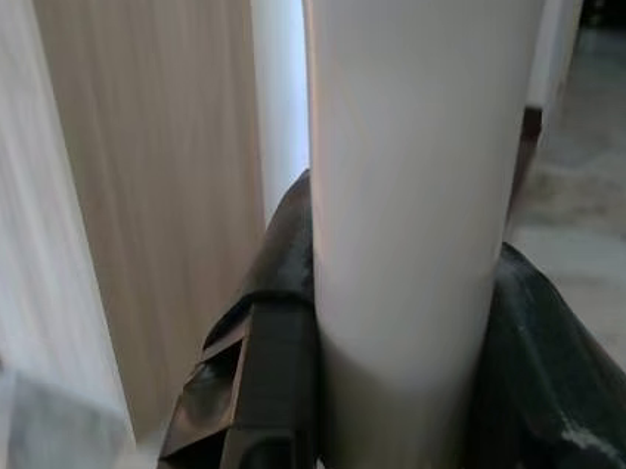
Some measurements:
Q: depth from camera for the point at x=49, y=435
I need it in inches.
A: around 43.1 in
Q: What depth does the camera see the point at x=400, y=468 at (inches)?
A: around 3.0 in
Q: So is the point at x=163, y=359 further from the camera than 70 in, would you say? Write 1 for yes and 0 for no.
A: 0
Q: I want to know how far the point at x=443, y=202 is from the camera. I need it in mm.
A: around 58 mm
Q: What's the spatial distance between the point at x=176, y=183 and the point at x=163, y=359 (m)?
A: around 0.311 m
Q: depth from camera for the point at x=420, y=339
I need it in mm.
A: around 63 mm
